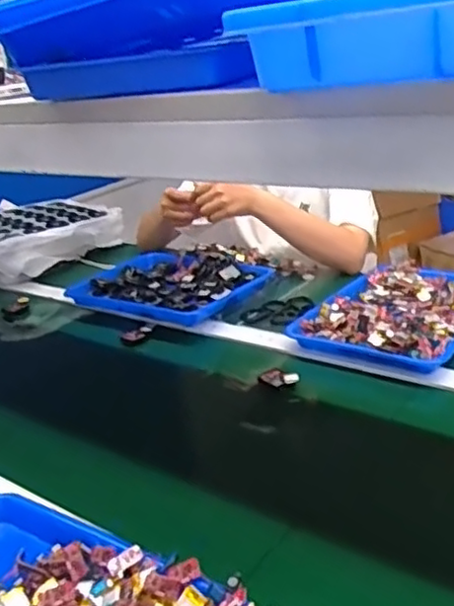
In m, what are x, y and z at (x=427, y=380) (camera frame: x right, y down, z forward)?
(0.256, 0.098, 0.846)

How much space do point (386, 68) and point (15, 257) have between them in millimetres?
1104

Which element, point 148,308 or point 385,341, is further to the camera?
point 148,308

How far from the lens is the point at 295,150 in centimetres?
37.6

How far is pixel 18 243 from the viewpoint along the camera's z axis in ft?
4.387

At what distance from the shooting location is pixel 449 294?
1019 millimetres

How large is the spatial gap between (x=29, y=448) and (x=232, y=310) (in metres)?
0.431

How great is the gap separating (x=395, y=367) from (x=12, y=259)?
78.7 cm

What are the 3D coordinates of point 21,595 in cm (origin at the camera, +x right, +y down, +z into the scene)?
(-17.1, 24.3, 58.5)

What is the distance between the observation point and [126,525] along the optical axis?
4.190 ft

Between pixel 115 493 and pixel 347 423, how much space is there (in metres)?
0.527

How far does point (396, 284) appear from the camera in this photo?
1.064 metres

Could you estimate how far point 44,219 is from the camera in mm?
1427

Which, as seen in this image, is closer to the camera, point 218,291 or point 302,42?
point 302,42

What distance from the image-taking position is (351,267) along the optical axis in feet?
3.918

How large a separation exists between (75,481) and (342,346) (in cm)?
59.9

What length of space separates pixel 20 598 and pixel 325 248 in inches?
30.25

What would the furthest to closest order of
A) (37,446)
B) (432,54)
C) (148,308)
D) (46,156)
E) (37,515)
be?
(37,446) > (148,308) > (37,515) > (46,156) > (432,54)

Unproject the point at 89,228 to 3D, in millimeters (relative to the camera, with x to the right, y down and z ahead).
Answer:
(-288, -159, 1412)

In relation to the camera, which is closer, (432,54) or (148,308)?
(432,54)

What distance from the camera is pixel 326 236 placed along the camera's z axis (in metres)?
1.169

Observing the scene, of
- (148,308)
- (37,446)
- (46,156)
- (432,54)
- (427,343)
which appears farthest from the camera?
(37,446)

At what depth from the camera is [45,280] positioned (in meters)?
1.379
